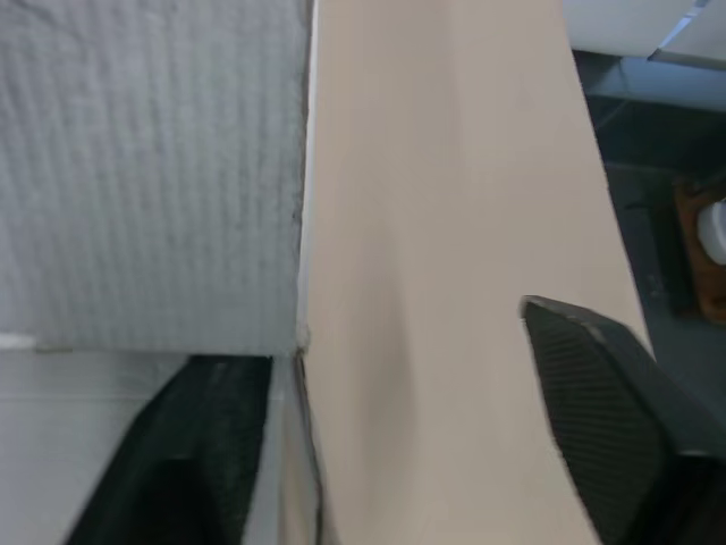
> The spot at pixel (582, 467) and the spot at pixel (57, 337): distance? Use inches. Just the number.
3.3
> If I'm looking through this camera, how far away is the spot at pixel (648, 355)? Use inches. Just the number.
2.7
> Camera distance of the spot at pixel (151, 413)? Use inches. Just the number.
2.6
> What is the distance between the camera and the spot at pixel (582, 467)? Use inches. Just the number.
2.9
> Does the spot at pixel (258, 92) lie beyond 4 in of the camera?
No
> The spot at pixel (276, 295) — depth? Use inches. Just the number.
2.5
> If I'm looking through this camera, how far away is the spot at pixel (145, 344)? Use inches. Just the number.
2.5
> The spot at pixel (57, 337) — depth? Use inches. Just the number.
2.5
